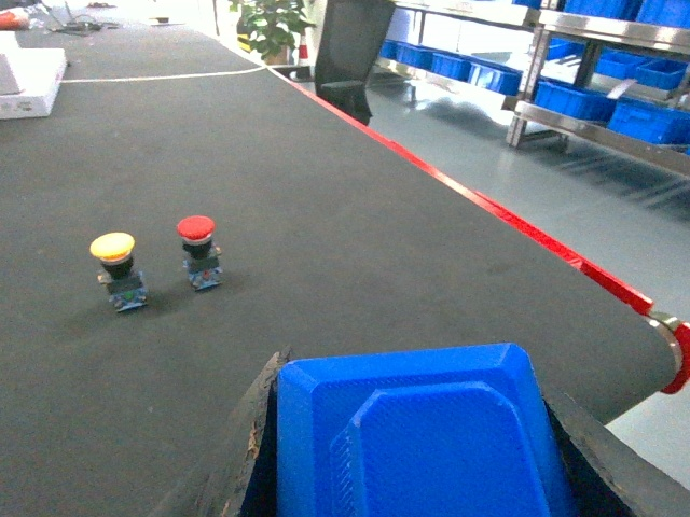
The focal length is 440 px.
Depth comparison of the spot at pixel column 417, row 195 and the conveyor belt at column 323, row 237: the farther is the spot at pixel column 417, row 195.
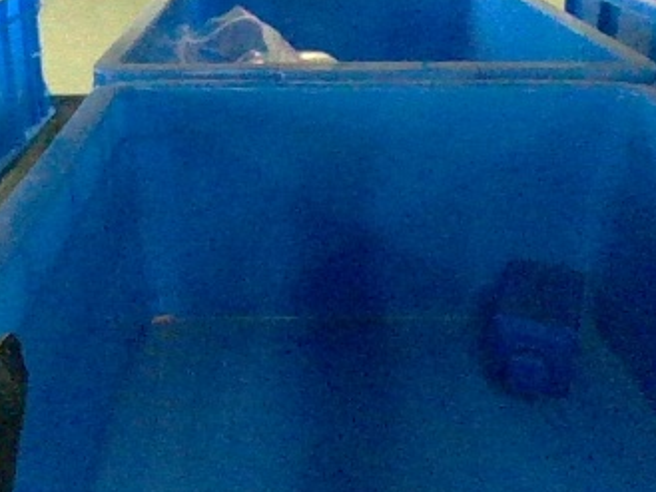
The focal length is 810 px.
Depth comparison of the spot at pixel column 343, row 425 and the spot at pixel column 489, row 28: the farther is the spot at pixel column 489, row 28.
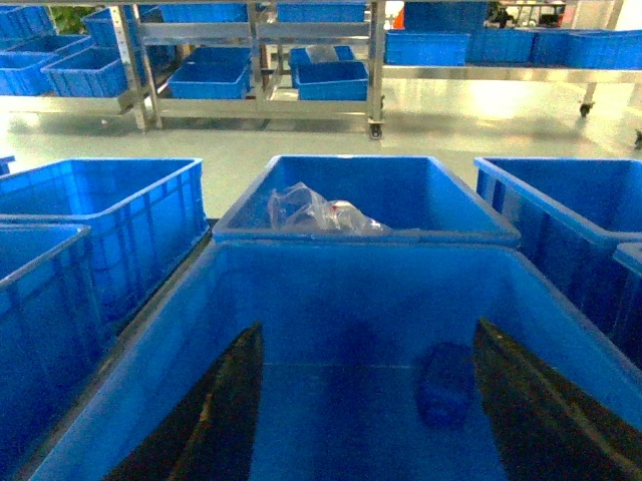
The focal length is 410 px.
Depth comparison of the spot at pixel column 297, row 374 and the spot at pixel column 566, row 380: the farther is the spot at pixel column 297, row 374.
